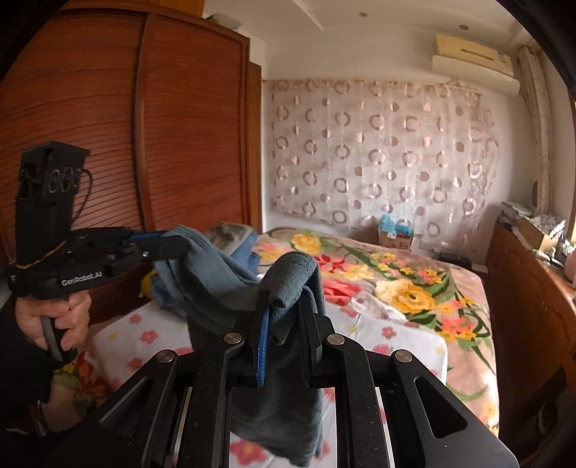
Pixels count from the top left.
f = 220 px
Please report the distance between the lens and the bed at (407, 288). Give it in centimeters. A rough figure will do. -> approximately 99 centimeters
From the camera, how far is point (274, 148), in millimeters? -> approximately 2243 millimeters
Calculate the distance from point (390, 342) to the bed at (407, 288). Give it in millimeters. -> approximately 734 millimeters
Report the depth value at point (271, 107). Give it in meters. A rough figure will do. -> approximately 2.07 meters
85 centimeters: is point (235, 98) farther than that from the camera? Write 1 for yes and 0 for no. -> 1
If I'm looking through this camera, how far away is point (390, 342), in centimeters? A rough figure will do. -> approximately 39 centimeters
